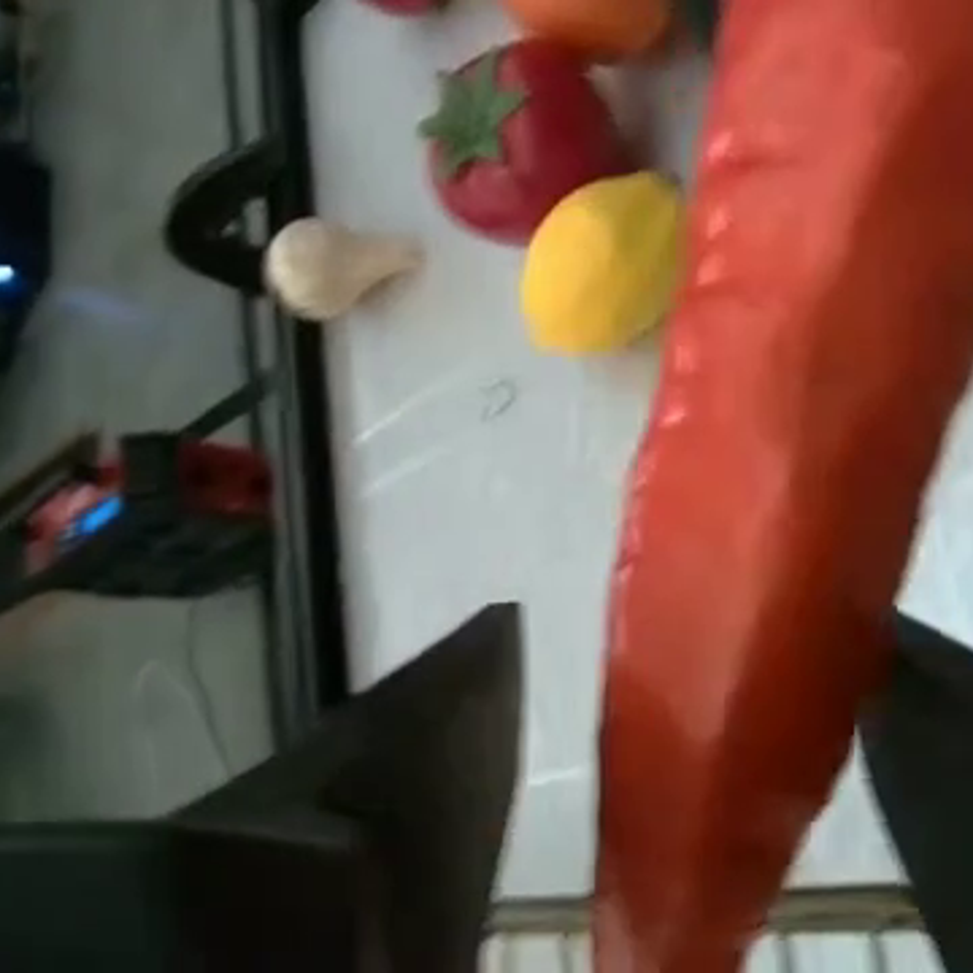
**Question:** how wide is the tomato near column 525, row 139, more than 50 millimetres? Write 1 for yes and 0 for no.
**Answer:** 1

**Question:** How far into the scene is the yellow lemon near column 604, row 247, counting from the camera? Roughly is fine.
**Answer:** 284 millimetres.

